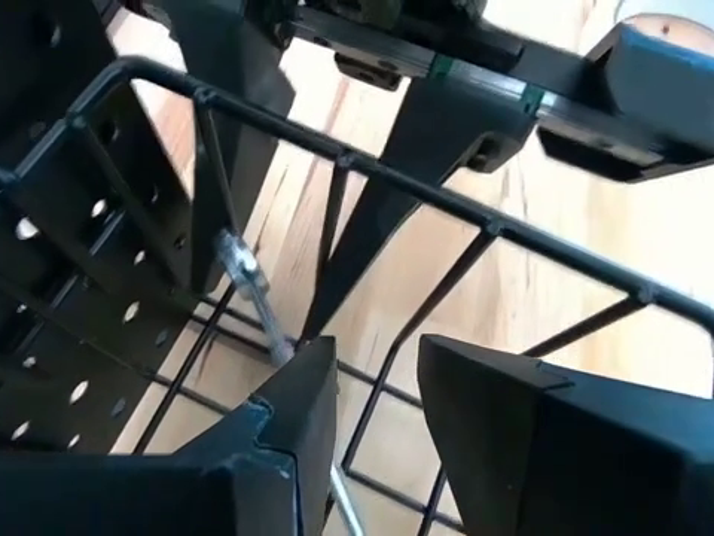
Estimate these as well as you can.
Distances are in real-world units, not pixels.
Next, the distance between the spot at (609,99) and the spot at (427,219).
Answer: Roughly 0.120 m.
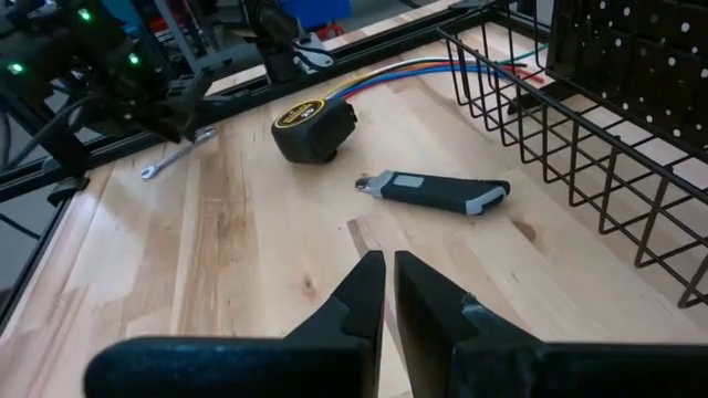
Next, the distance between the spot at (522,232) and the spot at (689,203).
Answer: Roughly 0.123 m.
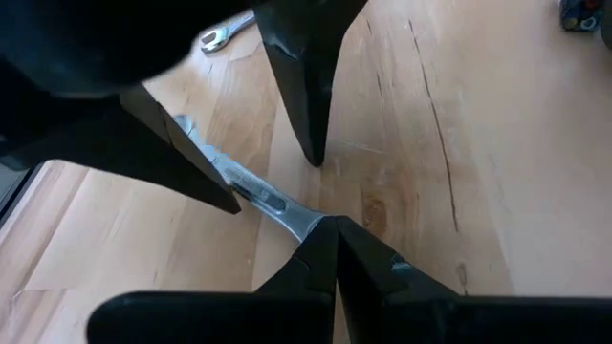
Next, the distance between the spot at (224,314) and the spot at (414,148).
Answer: Roughly 0.115 m.
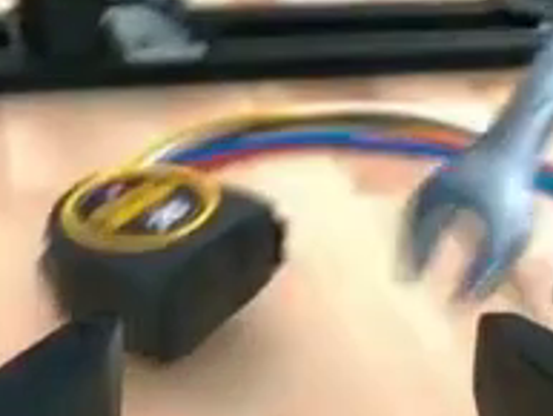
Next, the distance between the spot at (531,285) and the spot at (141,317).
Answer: Roughly 0.207 m.
